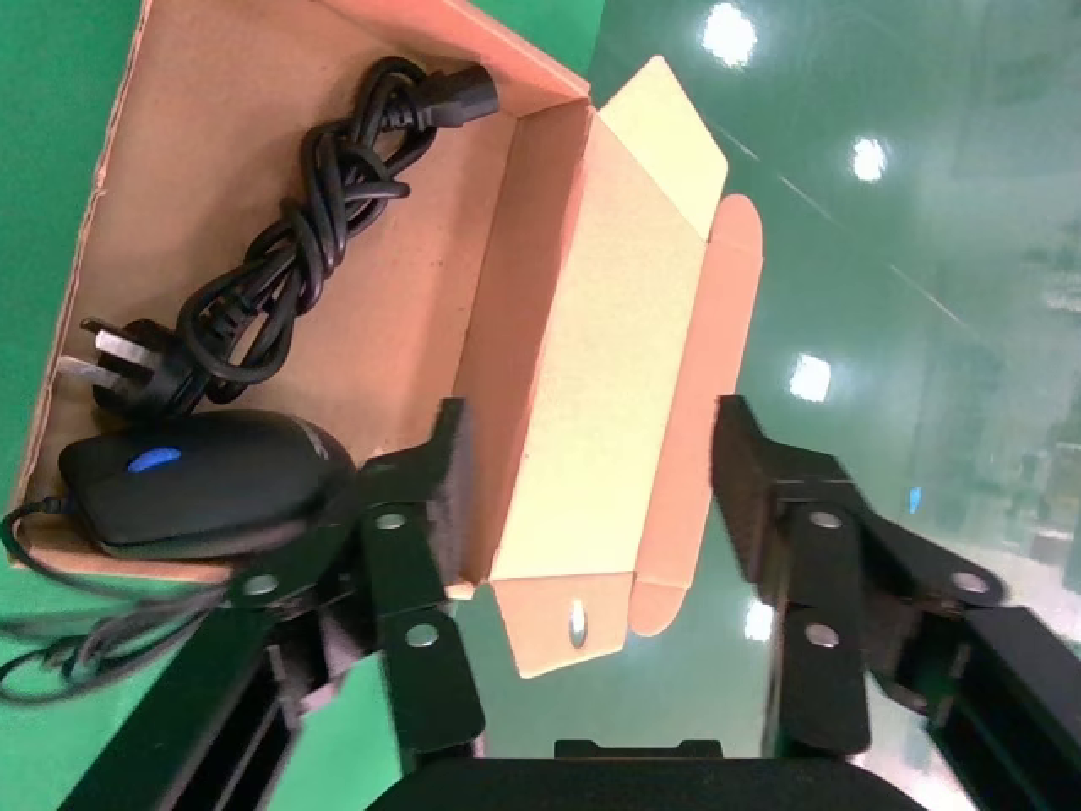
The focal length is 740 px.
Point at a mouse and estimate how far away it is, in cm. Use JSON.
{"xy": [201, 485], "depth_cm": 24.6}
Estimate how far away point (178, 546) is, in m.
0.243
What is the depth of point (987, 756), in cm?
9.4
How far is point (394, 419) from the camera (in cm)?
35.0
